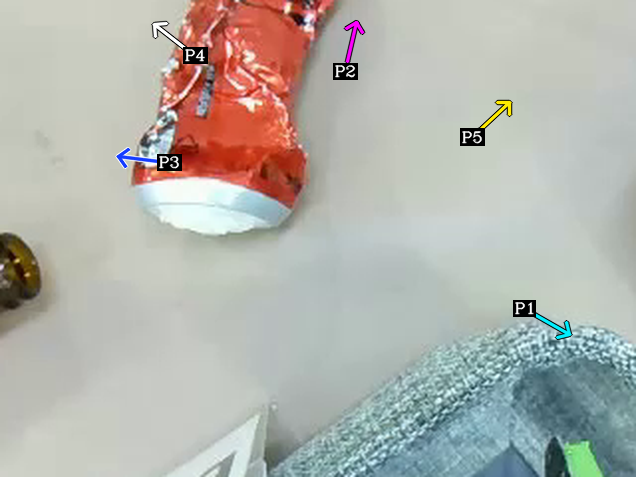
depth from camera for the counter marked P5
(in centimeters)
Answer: 25.8 cm
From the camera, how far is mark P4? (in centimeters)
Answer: 28.6 cm
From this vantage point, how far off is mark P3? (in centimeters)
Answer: 27.9 cm
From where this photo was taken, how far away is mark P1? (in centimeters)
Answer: 16.8 cm
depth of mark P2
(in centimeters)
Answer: 27.3 cm
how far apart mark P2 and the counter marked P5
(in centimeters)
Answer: 6.7 cm
